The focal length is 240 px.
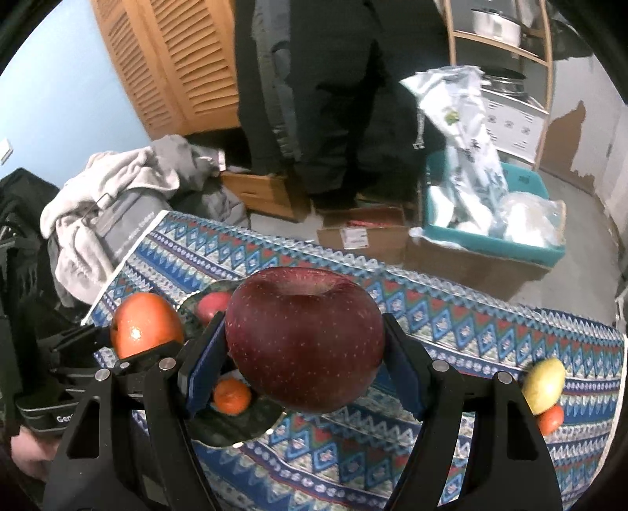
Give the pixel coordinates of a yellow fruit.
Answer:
(543, 383)

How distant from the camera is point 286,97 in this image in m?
0.439

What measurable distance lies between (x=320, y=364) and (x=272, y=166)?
614mm

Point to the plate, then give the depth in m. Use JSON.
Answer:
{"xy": [235, 426], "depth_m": 0.255}

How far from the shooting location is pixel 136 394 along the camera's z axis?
6.0 cm

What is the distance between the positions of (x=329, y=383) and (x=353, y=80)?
0.476 meters

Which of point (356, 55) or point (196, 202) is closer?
point (356, 55)

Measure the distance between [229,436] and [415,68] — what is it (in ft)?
2.288

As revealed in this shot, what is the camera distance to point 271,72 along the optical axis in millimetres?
408

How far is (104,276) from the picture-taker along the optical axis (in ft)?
1.488

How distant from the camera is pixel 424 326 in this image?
10.88 inches

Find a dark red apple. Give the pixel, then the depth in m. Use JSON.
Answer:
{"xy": [304, 337], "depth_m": 0.081}

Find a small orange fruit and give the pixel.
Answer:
(552, 418)

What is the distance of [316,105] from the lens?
40.0 cm

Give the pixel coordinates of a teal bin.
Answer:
[490, 235]

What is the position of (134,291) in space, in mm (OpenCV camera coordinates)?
(-379, 84, 441)

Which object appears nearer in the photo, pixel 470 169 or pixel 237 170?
pixel 470 169

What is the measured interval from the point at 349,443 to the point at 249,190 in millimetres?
896

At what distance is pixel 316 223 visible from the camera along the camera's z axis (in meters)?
0.950

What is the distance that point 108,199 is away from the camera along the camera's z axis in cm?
43.8

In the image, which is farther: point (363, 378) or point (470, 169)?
point (470, 169)

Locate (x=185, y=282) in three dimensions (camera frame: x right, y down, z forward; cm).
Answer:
(-23.2, 5.6, 43.3)
